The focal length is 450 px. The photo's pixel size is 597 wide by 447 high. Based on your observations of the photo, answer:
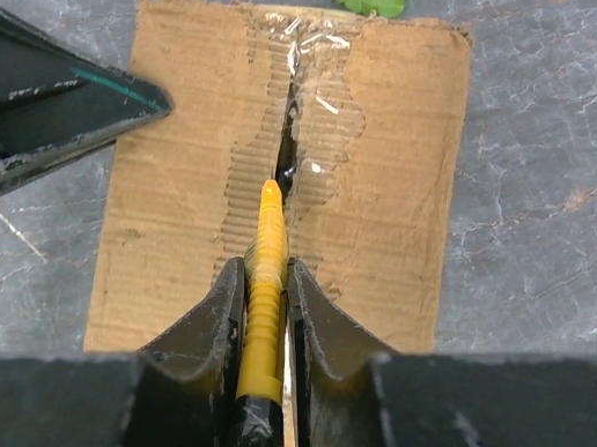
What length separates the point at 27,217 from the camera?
371mm

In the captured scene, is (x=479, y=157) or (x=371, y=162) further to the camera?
(x=479, y=157)

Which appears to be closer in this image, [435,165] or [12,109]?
[12,109]

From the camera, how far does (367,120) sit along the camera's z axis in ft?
0.649

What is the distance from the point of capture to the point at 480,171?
0.373 metres

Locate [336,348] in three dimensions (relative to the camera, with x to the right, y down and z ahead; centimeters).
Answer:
(0.7, 2.2, 8.0)

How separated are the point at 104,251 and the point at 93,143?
1.89 inches

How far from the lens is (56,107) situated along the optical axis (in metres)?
0.167

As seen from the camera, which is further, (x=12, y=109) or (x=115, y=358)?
(x=12, y=109)

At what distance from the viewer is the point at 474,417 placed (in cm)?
3.3

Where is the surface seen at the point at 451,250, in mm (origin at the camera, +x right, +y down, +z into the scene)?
(123, 21, 370)

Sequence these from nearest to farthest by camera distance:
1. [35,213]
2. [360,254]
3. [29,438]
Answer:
[29,438], [360,254], [35,213]

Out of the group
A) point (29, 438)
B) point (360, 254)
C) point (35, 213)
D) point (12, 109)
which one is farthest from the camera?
point (35, 213)

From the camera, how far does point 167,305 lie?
0.645ft

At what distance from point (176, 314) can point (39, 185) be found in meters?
0.253

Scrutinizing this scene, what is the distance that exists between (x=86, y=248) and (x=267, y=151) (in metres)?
0.244

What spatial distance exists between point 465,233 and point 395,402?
360 millimetres

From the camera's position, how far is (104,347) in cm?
19.3

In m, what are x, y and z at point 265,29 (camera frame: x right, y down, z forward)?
(-0.015, -0.086, 0.197)

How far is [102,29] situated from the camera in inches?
14.86

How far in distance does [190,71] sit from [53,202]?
0.794 ft

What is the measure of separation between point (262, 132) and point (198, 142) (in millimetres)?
29

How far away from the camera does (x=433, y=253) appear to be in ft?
0.643
